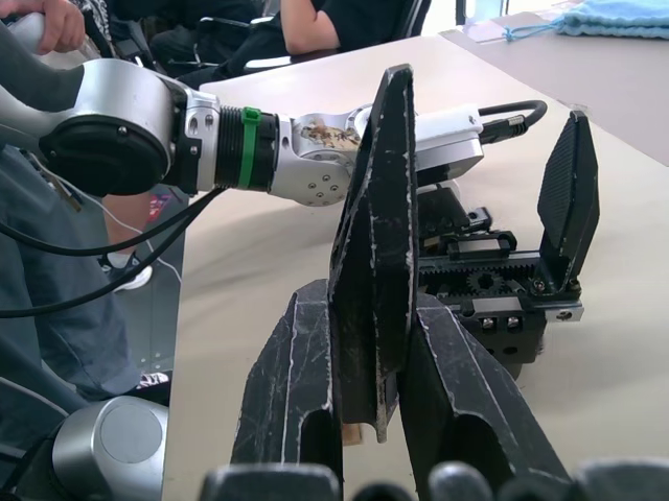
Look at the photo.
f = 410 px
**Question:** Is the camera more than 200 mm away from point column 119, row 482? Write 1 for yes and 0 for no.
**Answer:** 1

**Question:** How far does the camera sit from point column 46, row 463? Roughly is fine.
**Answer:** 298 mm

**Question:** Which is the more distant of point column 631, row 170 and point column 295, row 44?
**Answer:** Point column 295, row 44

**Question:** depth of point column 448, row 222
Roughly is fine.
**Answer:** 218 mm

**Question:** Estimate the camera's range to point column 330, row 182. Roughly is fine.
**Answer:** 293 mm

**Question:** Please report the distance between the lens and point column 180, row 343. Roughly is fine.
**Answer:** 267 mm

